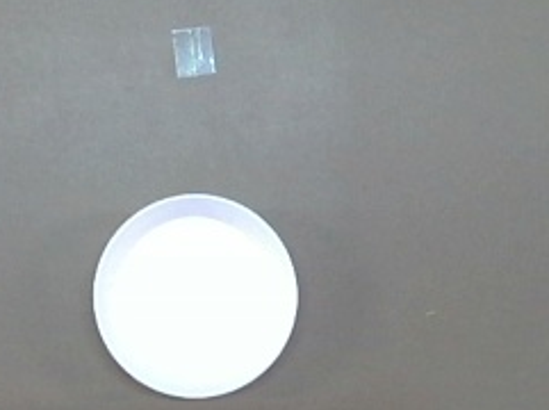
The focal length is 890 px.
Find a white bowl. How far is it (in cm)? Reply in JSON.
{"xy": [197, 299], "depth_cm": 55.6}
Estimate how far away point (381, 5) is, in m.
0.544
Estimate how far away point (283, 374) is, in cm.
56.3
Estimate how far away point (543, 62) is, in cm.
54.7
